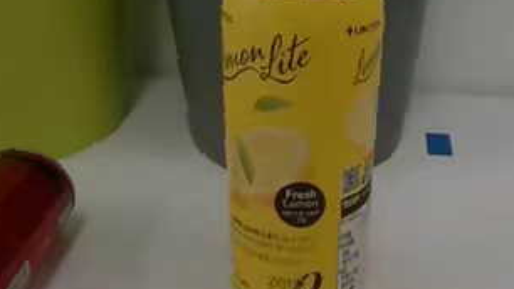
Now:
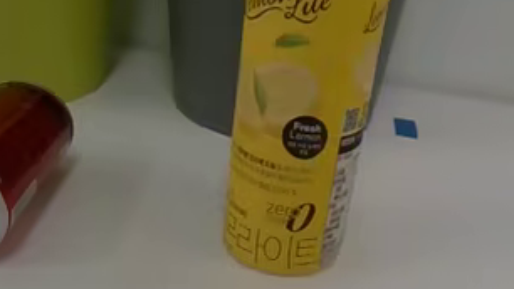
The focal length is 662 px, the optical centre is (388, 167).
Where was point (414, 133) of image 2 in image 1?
[448, 149]
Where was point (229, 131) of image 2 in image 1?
hidden
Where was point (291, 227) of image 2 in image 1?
out of view
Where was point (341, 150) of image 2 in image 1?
[344, 212]
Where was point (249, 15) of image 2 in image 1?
[225, 75]
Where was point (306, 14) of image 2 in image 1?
[283, 73]
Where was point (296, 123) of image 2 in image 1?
[288, 191]
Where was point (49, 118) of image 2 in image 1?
[43, 188]
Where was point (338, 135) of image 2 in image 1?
[338, 197]
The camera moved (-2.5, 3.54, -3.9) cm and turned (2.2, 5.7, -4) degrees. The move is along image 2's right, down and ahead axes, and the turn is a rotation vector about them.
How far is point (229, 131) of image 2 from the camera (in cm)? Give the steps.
Match in image 1: hidden, so can't triangulate
Estimated depth ≈ 47.0 cm
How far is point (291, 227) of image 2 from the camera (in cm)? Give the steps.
Match in image 1: out of view, so can't triangulate
Estimated depth ≈ 32.1 cm
